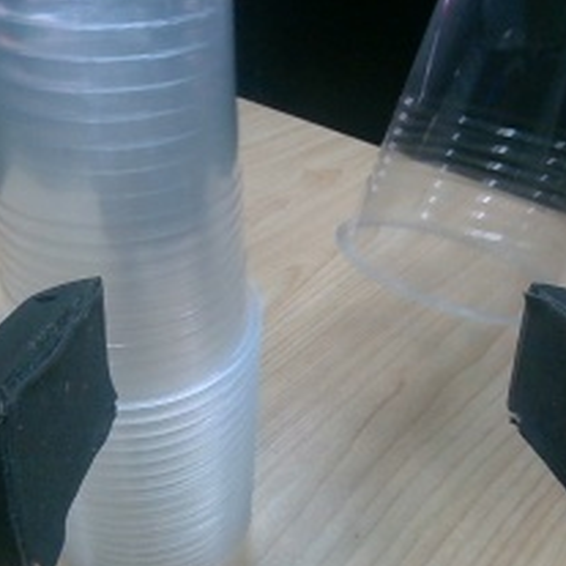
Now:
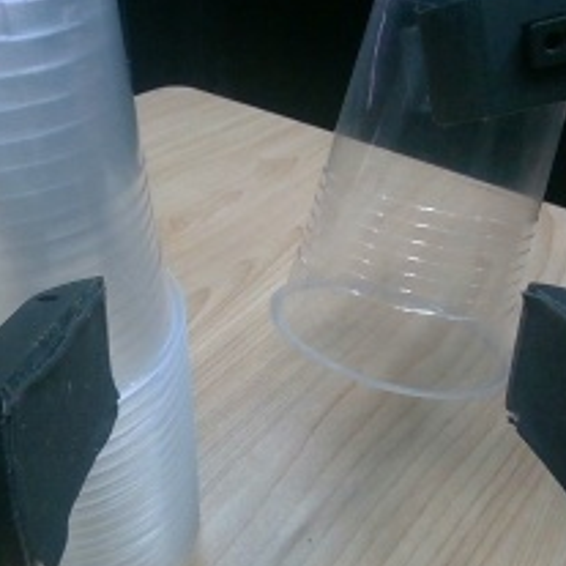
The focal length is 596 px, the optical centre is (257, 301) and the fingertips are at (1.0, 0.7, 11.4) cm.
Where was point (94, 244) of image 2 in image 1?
[193, 243]
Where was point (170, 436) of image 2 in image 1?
[235, 432]
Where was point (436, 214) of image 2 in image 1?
[485, 221]
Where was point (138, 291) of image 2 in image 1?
[224, 291]
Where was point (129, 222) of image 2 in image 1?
[224, 225]
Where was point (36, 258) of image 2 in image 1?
[139, 253]
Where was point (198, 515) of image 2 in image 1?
[250, 507]
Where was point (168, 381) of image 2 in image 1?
[238, 380]
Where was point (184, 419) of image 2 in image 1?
[250, 417]
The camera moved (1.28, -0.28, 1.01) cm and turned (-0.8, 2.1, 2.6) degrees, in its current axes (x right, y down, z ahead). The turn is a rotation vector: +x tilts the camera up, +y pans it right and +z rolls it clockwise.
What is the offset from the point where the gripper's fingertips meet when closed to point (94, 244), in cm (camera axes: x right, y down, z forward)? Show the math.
Match in image 1: (193, 243)
Lens distortion: small
Corrected for the turn = (193, 243) rotated by (0.8, -2.1, -2.6) degrees = (168, 238)
Parallax in x = 168 - 94 = 74 px
Pixels from centre = 168 - 257 = -89 px
Depth = (focal length * move right - pixels from centre * move ahead) / parallax = (596 * 1.28 - (-89) * 1.01) / 74 = (762.88 - (-89.89)) / 74 = 852.77 / 74 = 11.5 cm
Right of the camera = (x - centre x) * depth / focal length = (94 - 257) * 11.5 / 596 = -3.1 cm
Down from the camera = (y - centre y) * depth / focal length = (244 - 301) * 11.5 / 596 = -1.1 cm
From the fingertips = (right, down, depth) - fingertips = (-3.1, -1.1, 11.5) - (1.0, 0.7, 11.4) = (-4.1, -1.8, 0.1) cm
Between the fingers? maybe
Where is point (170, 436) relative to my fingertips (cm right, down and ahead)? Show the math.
Match in image 1: (235, 432)
Lens distortion: small
Corrected for the turn = (235, 432) rotated by (0.8, -2.1, -2.6) degrees = (219, 425)
Parallax in x = 219 - 170 = 49 px
Pixels from centre = 219 - 257 = -38 px
Depth = (focal length * move right - pixels from centre * move ahead) / parallax = (596 * 1.28 - (-38) * 1.01) / 49 = (762.88 - (-38.38)) / 49 = 801.26 / 49 = 16.4 cm
Right of the camera = (x - centre x) * depth / focal length = (170 - 257) * 16.4 / 596 = -2.4 cm
Down from the camera = (y - centre y) * depth / focal length = (436 - 301) * 16.4 / 596 = 3.7 cm
From the fingertips = (right, down, depth) - fingertips = (-2.4, 3.7, 16.4) - (1.0, 0.7, 11.4) = (-3.4, 3.0, 5.0) cm
Between the fingers? no
